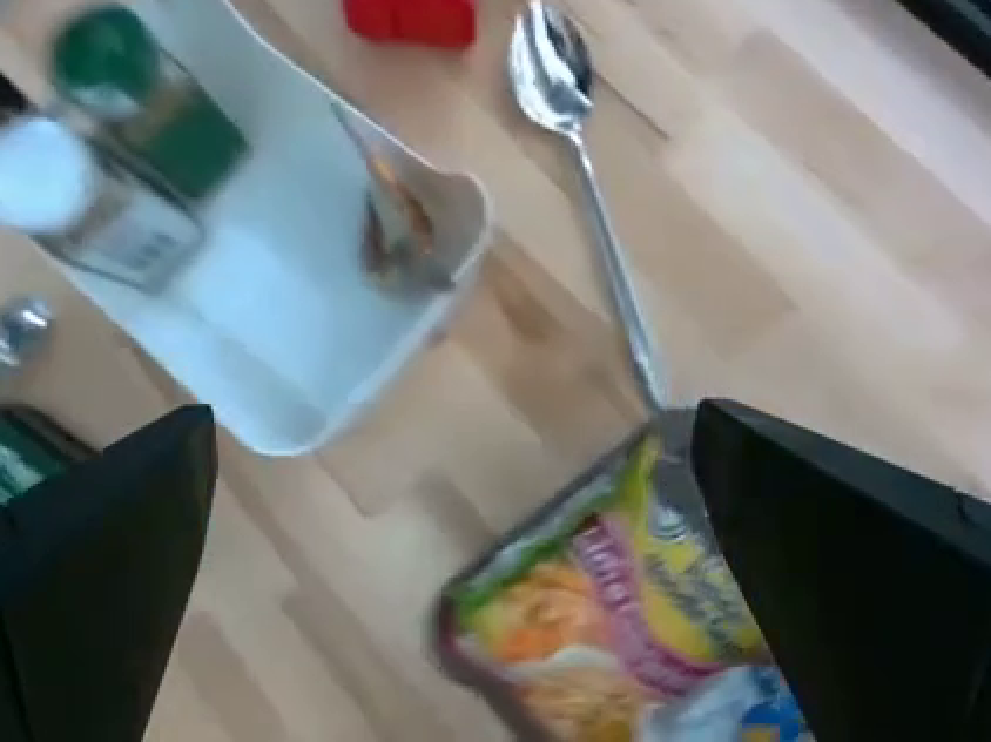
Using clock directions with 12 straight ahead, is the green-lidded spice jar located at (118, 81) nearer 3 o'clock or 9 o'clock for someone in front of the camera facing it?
3 o'clock
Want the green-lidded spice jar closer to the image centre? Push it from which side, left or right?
left
